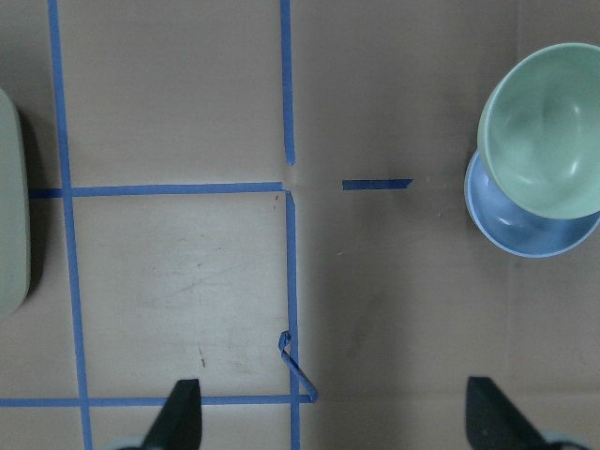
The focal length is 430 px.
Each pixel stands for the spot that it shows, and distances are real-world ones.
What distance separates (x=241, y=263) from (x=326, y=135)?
0.165 meters

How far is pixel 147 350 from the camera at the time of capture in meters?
0.484

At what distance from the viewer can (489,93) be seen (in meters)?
0.450

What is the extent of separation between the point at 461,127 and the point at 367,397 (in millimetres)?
312

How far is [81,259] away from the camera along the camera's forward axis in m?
0.473

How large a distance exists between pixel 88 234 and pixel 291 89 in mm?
268

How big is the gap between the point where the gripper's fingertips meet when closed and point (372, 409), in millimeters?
368

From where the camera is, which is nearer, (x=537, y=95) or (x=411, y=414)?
(x=537, y=95)

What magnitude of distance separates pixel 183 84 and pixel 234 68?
0.185ft

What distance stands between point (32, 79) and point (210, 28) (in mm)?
195

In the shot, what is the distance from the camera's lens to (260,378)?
19.16 inches

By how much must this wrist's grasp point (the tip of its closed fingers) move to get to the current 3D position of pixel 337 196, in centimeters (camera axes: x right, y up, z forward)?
(2.4, 8.8, 30.2)

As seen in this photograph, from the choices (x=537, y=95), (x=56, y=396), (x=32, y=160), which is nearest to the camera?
(x=537, y=95)

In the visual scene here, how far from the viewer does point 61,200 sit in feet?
1.528

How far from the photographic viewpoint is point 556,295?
47.3 cm

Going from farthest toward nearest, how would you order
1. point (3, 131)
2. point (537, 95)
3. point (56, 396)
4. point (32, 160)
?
point (56, 396) > point (32, 160) > point (3, 131) > point (537, 95)

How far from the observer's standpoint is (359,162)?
0.459 meters

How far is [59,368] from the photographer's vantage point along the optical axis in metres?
0.488

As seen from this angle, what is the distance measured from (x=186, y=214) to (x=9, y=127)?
0.626ft

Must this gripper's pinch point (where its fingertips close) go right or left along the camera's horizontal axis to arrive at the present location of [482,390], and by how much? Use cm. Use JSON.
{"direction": "right", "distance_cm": 4.3}

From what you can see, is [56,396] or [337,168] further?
[56,396]

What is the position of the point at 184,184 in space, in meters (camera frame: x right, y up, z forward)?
(-0.128, 0.043, 0.463)

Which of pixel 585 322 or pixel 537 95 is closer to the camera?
pixel 537 95

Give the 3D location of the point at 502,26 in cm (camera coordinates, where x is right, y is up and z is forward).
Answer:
(20.2, 20.2, 44.2)

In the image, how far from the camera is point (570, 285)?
0.472 m

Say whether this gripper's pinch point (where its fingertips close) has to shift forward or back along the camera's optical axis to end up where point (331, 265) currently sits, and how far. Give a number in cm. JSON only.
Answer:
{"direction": "forward", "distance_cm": 31.1}

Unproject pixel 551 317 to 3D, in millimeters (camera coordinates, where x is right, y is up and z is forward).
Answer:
(272, -102, 476)
